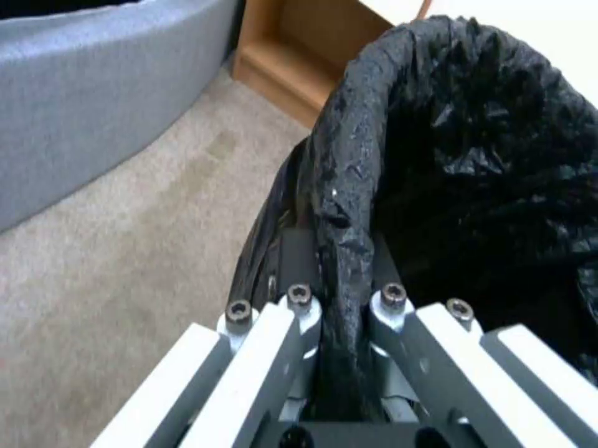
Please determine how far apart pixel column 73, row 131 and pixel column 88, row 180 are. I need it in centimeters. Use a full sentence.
Pixel column 88, row 180 lies at a distance from pixel column 73, row 131 of about 8.9 centimetres.
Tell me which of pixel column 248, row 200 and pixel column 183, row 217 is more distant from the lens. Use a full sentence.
Of pixel column 248, row 200 and pixel column 183, row 217, the more distant from the viewpoint is pixel column 248, row 200.
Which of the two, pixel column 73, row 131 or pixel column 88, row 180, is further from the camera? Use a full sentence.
Of pixel column 73, row 131 and pixel column 88, row 180, the more distant from the viewpoint is pixel column 88, row 180.
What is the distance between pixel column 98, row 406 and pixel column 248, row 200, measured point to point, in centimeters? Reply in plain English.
Straight-line distance, pixel column 98, row 406 to pixel column 248, row 200: 35.6 centimetres.
